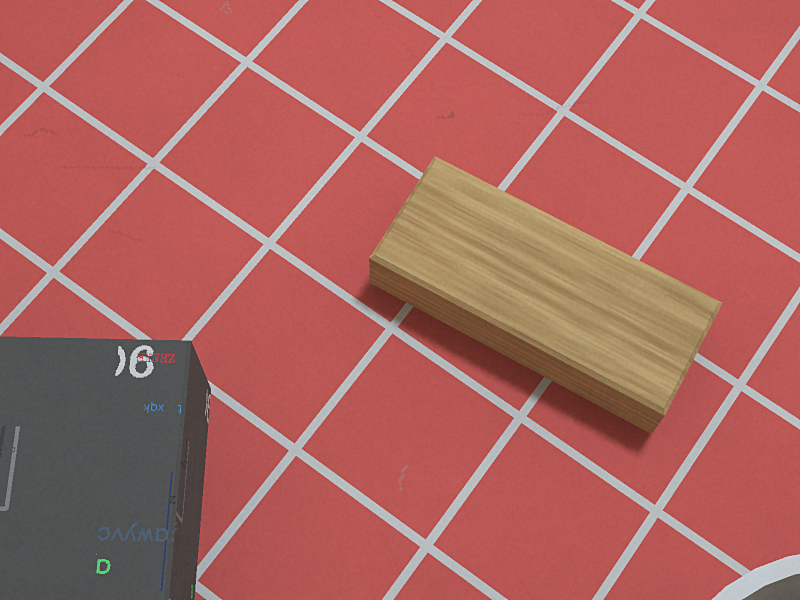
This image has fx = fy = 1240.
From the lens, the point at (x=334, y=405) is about 318 mm away.
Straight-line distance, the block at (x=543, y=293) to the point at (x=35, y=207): 140 mm.
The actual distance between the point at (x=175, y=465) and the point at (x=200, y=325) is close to 60 mm.
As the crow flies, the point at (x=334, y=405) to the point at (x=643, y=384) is 78 mm.
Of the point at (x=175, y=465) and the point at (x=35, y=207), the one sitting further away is the point at (x=35, y=207).
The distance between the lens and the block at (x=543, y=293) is 311 mm.
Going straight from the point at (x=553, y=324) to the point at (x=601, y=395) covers 22 mm.
